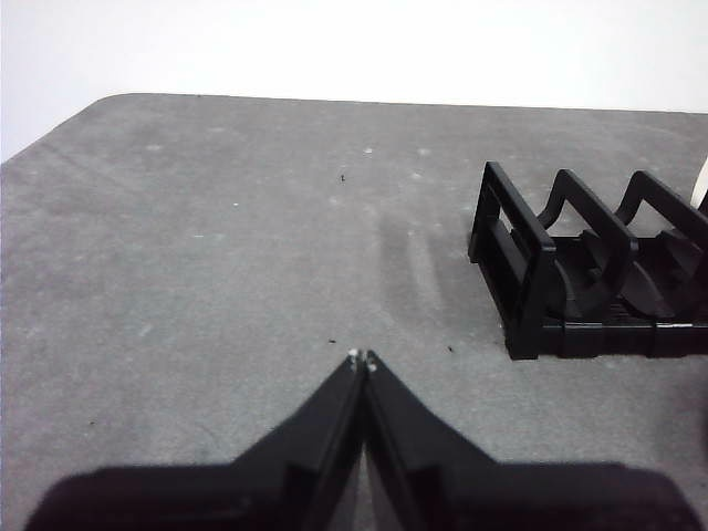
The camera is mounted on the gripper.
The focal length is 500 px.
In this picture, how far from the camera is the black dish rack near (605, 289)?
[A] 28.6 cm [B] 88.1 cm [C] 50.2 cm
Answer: A
